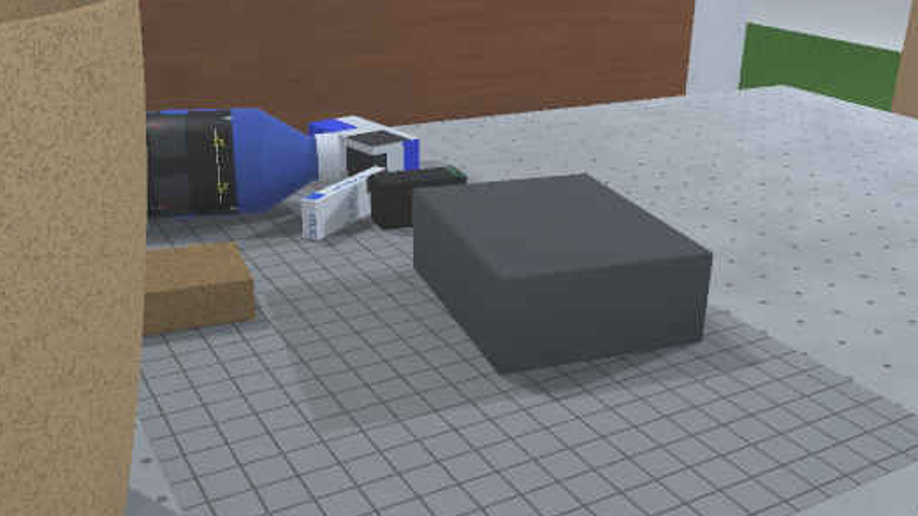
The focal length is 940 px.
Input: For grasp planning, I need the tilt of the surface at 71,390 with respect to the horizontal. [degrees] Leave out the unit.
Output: 82
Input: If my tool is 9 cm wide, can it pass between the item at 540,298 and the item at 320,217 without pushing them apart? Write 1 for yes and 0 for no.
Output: 0
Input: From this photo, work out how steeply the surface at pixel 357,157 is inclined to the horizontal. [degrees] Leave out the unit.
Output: 90
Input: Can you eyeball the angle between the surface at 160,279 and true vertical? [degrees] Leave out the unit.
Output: 90
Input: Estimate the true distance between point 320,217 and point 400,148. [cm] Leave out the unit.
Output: 12
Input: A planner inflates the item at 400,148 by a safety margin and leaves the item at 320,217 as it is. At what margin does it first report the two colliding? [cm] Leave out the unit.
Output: 3
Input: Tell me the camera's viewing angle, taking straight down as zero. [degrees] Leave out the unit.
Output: 68
